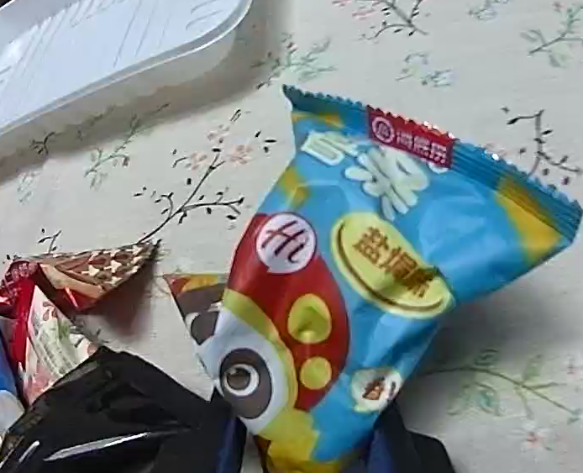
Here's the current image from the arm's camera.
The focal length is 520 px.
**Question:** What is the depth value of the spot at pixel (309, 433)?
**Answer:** approx. 0.089 metres

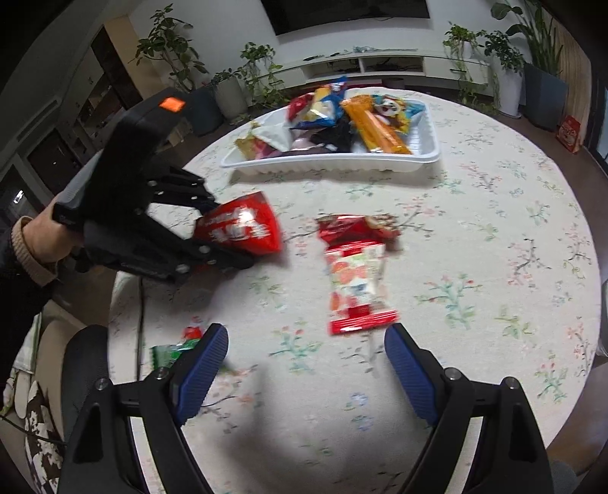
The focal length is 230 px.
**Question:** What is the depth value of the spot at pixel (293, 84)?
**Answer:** approx. 1.500 metres

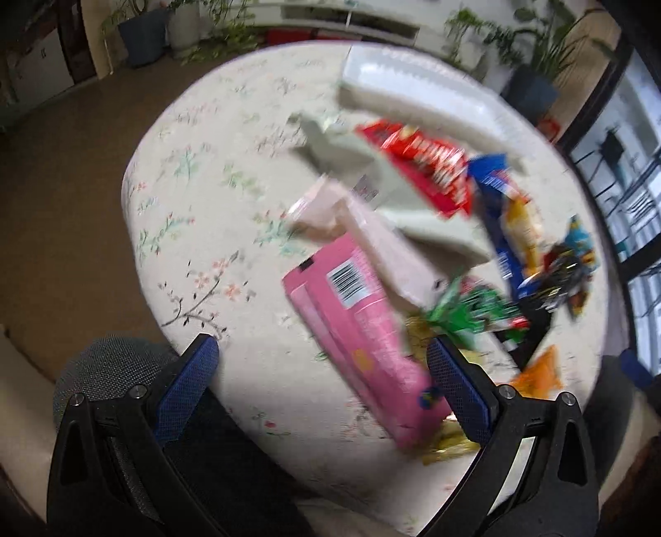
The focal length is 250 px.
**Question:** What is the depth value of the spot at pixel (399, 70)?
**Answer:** approx. 0.315 metres

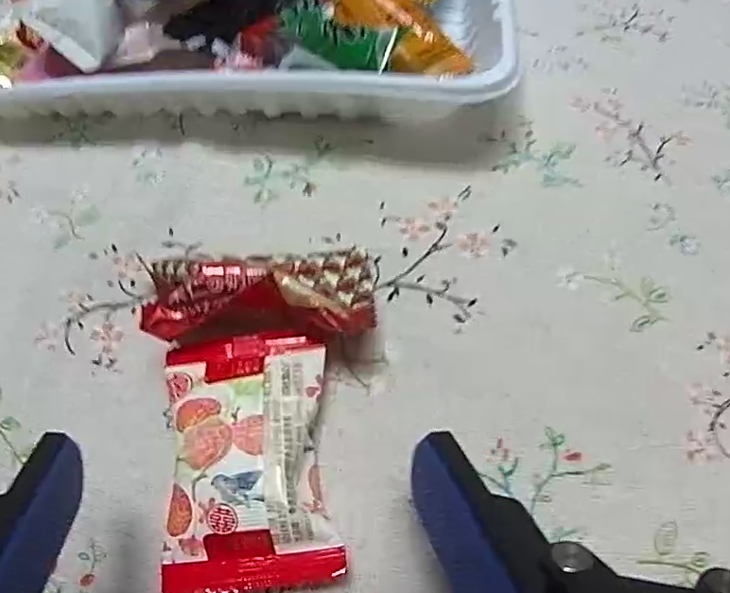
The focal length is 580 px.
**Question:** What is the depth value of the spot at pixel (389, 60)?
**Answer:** approx. 0.193 metres

